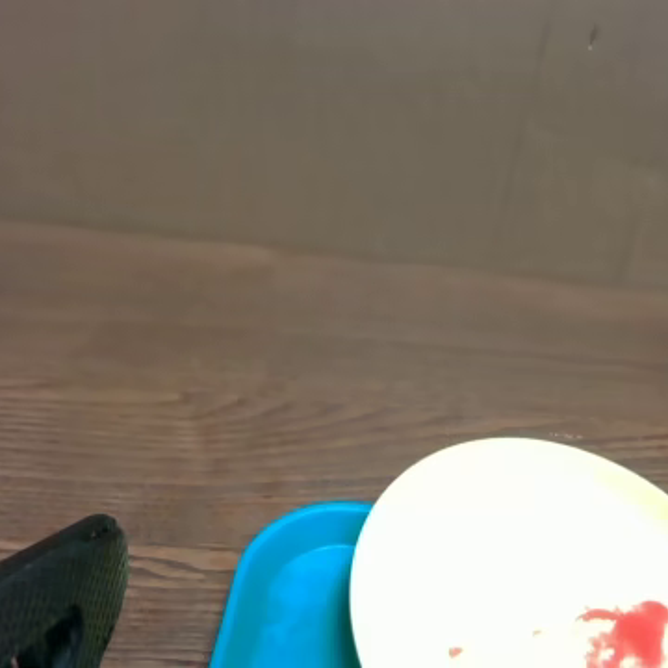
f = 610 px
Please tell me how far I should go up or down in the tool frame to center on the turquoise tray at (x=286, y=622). Down by 15.0 cm
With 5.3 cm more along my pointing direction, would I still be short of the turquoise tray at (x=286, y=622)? Yes
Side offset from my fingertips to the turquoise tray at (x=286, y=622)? Left by 5.5 cm
